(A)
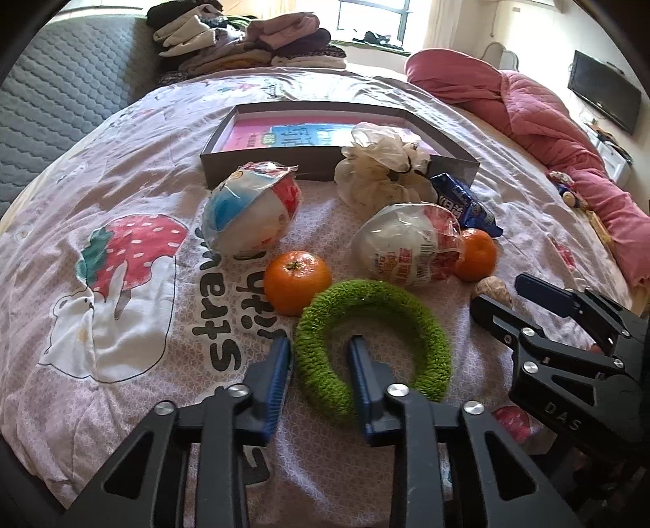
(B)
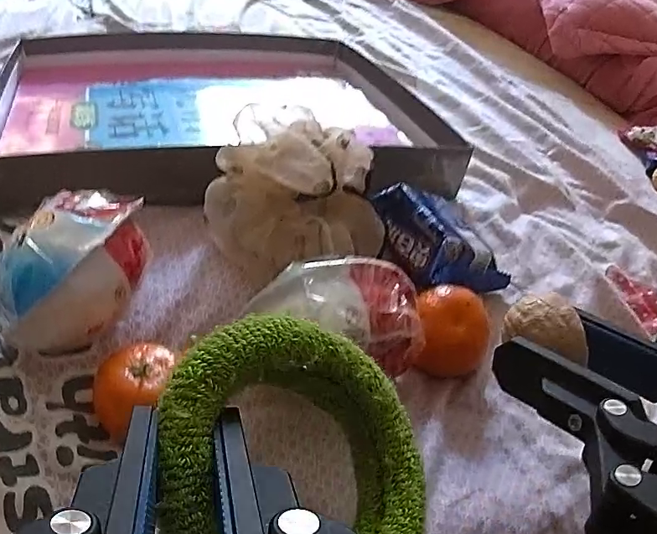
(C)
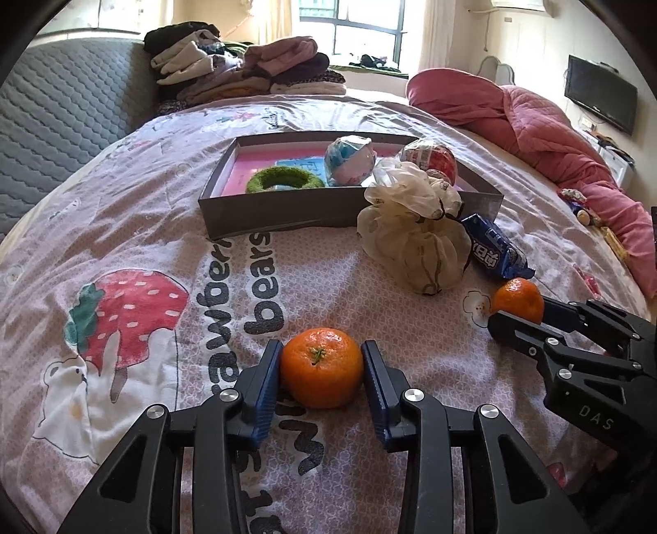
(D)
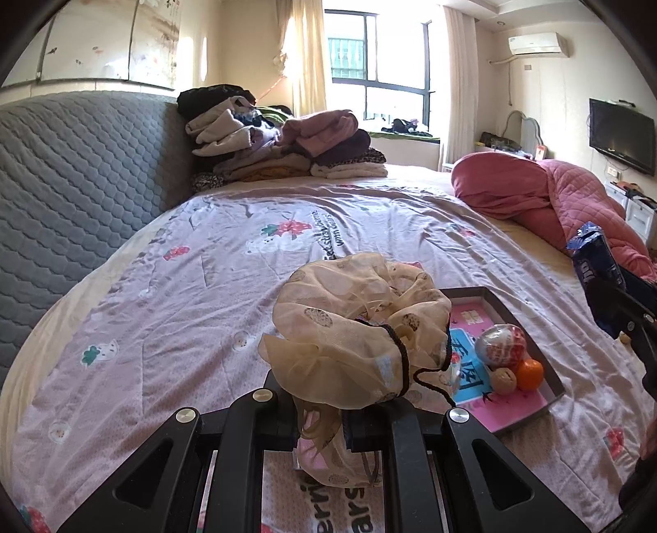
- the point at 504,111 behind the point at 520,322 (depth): 1.736 meters
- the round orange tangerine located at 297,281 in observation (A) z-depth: 0.128 meters
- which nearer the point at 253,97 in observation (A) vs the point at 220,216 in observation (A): The point at 220,216 in observation (A)
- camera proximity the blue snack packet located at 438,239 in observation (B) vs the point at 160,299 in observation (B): The point at 160,299 in observation (B)
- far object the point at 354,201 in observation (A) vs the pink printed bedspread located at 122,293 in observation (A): The point at 354,201 in observation (A)
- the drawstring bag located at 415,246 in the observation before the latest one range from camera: 0.153 meters
